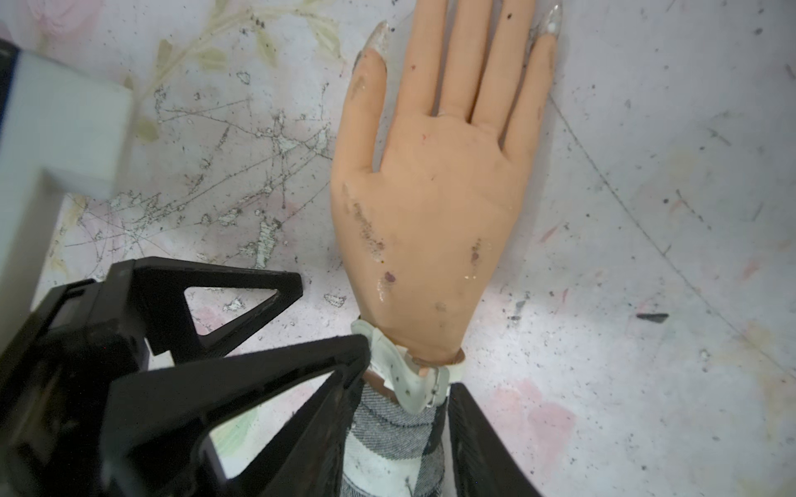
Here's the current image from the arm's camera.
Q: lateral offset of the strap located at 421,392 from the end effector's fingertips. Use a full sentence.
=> The lateral offset of the strap located at 421,392 from the gripper fingertips is 1.0 centimetres right.
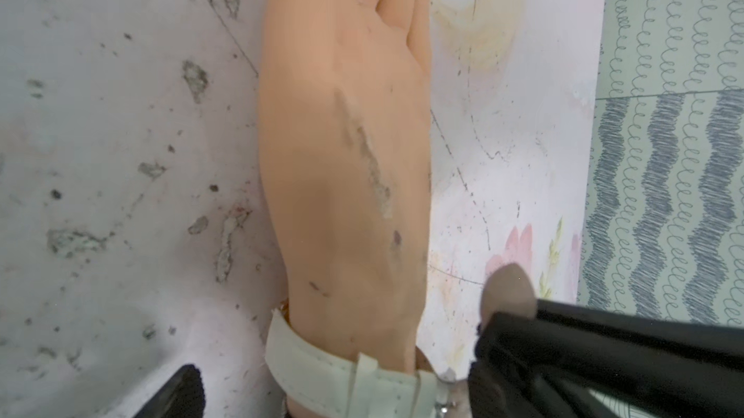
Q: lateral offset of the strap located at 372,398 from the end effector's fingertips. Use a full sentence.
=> The lateral offset of the strap located at 372,398 from the gripper fingertips is 1.0 centimetres right.
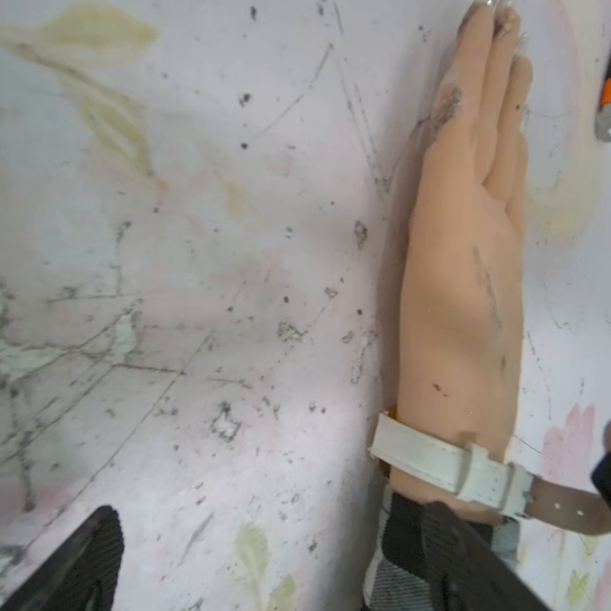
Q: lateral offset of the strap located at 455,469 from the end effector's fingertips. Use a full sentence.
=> The lateral offset of the strap located at 455,469 from the gripper fingertips is 6.5 centimetres right.
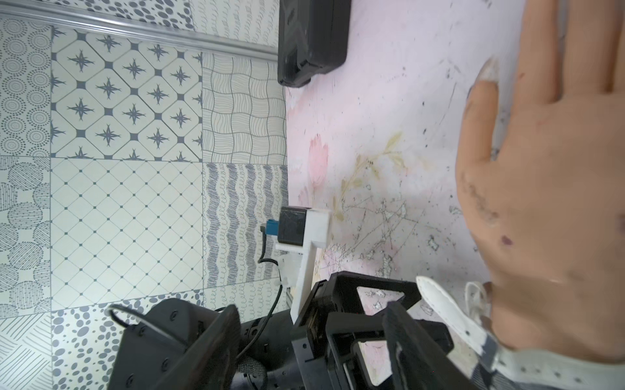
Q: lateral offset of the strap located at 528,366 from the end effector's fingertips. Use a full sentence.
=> The lateral offset of the strap located at 528,366 from the gripper fingertips is 9.5 centimetres right.
